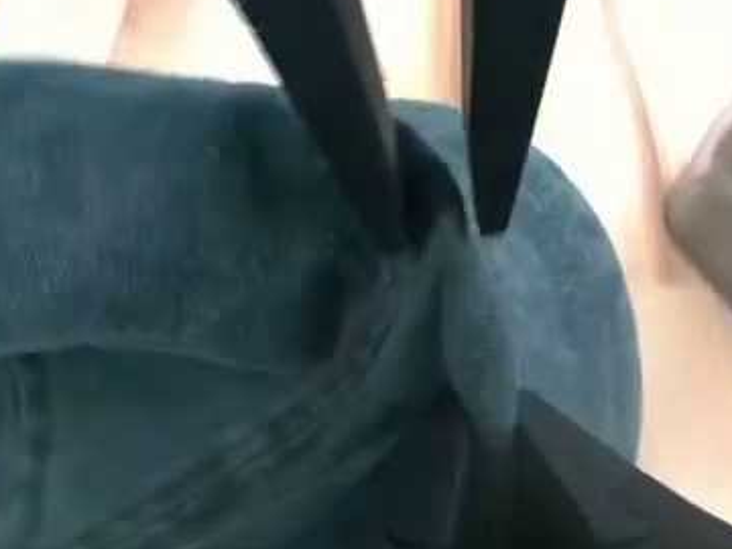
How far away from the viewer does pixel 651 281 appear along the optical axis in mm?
237

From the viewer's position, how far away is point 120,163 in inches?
5.06

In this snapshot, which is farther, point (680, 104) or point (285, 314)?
point (680, 104)

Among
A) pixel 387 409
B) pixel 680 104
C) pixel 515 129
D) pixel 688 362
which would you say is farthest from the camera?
pixel 680 104

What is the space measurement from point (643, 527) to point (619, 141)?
23.5cm

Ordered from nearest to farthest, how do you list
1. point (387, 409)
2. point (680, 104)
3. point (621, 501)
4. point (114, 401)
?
point (621, 501) < point (387, 409) < point (114, 401) < point (680, 104)

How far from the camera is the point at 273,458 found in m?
0.132

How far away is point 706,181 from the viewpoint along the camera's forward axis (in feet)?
0.730

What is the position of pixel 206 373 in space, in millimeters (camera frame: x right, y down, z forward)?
(-32, 20, 136)

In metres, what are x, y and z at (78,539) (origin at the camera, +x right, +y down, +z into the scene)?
(-0.060, 0.055, 0.141)

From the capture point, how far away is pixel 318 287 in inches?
4.90

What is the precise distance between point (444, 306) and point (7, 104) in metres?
0.091

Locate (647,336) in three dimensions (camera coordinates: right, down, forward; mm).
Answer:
(100, 22, 226)

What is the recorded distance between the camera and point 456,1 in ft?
0.976

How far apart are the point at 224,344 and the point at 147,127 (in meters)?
0.043

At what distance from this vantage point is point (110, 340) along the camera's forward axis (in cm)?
13.1

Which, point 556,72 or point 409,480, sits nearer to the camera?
point 409,480

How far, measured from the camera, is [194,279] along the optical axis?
5.04 inches

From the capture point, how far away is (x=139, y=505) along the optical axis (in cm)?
14.0

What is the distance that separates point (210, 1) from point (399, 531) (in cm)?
27.3

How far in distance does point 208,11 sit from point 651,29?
19.8 cm

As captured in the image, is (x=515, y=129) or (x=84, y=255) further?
(x=84, y=255)
